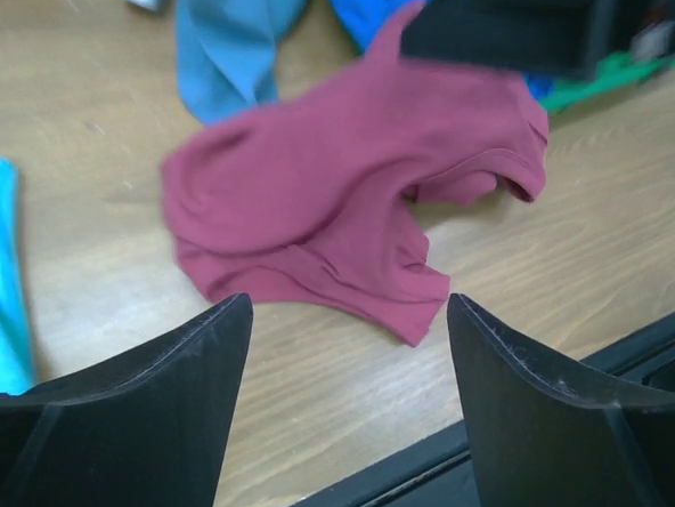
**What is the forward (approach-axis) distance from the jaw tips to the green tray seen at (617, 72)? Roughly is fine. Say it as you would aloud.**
thirty centimetres

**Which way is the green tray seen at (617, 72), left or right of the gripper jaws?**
right

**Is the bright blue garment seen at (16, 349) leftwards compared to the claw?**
yes

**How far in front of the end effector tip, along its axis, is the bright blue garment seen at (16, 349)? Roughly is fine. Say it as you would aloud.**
four centimetres

